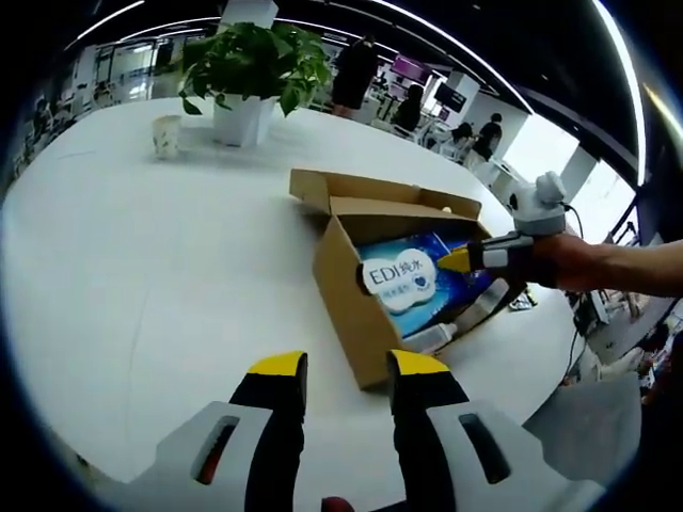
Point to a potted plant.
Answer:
(251, 65)

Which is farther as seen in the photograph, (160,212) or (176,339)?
(160,212)

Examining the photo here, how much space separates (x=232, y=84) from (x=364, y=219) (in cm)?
36.6

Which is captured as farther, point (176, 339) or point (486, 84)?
point (486, 84)

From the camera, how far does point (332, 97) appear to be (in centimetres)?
239.5

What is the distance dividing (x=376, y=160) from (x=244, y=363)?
2.030 ft

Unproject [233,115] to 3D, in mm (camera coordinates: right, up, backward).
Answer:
(-244, 291, -359)

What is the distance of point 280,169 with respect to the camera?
0.415 metres

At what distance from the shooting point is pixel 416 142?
256.3cm

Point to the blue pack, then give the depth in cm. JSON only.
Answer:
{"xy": [397, 281], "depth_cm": 25.7}

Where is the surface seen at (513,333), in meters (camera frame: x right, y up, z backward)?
(0.315, -0.151, -0.330)

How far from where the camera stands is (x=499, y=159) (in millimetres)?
4337

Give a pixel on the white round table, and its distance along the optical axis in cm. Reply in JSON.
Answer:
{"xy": [160, 245], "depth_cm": 21.1}

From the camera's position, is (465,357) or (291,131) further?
(291,131)

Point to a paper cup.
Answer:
(165, 136)

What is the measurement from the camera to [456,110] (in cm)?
313.5

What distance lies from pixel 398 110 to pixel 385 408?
306.8 centimetres

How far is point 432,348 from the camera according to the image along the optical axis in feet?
0.727

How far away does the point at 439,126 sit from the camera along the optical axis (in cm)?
301.8

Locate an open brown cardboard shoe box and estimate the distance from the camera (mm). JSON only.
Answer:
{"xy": [346, 308], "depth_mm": 206}

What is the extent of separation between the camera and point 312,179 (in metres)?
0.239

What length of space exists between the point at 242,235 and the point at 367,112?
3.194 meters
